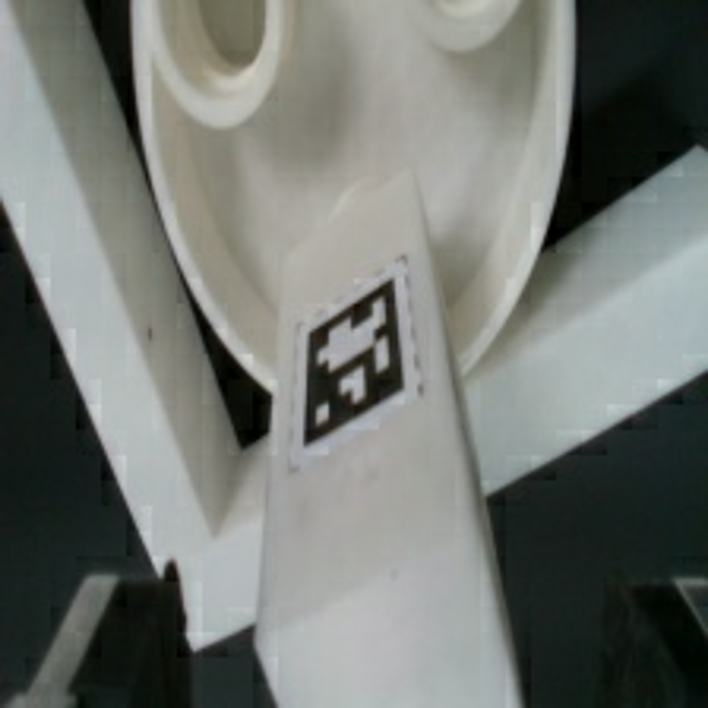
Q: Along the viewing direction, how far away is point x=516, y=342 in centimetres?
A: Approximately 13.3 cm
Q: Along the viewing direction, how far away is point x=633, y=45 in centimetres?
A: Approximately 13.8 cm
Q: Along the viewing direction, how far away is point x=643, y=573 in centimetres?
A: Approximately 17.7 cm
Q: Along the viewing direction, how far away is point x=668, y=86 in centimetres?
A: Approximately 14.0 cm
